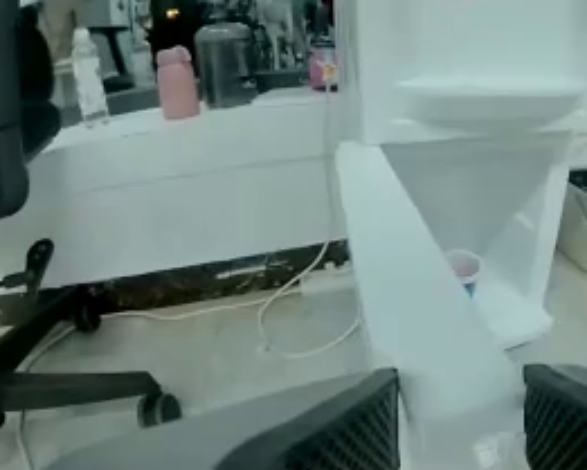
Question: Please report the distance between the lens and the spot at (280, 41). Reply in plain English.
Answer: Its depth is about 37 in.

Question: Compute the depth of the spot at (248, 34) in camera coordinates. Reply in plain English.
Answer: Estimated at 28 in.

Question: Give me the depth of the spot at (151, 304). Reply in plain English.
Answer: Close to 32 in.

